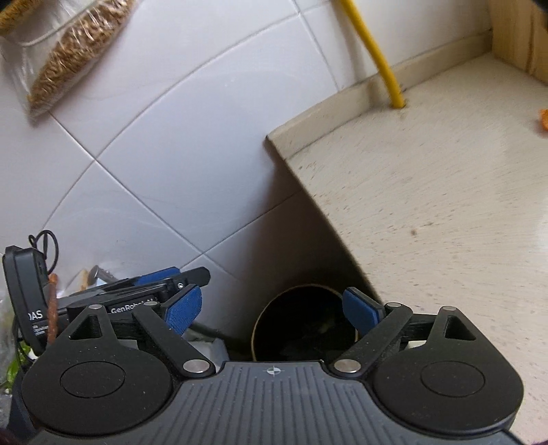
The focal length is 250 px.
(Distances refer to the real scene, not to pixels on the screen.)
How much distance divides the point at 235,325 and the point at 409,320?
61.3 cm

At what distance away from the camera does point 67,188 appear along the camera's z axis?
0.962ft

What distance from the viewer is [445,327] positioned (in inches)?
2.67

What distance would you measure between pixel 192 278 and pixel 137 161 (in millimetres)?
200

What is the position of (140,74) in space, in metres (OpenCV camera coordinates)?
(-0.168, -0.197, 0.240)

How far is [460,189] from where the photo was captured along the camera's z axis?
20.1 cm

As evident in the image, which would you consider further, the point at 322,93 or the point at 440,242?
the point at 322,93

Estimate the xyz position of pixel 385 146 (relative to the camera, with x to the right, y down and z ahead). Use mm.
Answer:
(132, -107, 282)

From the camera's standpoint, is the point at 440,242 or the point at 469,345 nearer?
the point at 469,345

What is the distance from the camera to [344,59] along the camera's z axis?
297 mm

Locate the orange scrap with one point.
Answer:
(544, 120)

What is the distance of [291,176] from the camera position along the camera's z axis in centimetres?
40.2

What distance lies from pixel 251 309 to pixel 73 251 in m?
0.42

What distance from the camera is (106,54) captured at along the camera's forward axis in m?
0.20

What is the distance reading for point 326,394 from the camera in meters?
0.05

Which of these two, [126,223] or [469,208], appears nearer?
[469,208]

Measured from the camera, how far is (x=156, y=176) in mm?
338

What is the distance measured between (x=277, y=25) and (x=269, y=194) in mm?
262
